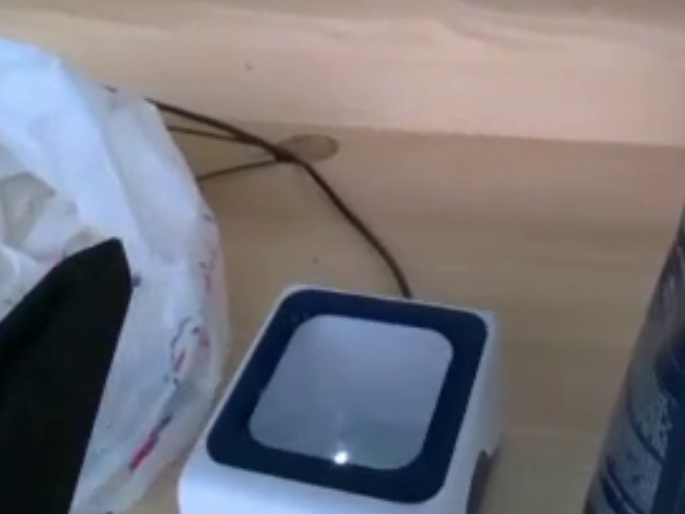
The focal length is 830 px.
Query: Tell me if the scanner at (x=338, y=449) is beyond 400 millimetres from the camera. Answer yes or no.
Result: No
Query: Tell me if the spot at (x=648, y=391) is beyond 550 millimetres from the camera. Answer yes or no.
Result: No
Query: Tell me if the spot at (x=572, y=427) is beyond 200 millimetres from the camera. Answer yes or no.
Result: Yes
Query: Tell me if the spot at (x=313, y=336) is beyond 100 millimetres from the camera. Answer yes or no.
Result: Yes
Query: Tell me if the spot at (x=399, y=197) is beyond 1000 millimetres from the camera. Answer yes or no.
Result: No
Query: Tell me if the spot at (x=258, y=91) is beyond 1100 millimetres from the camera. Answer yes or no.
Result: No
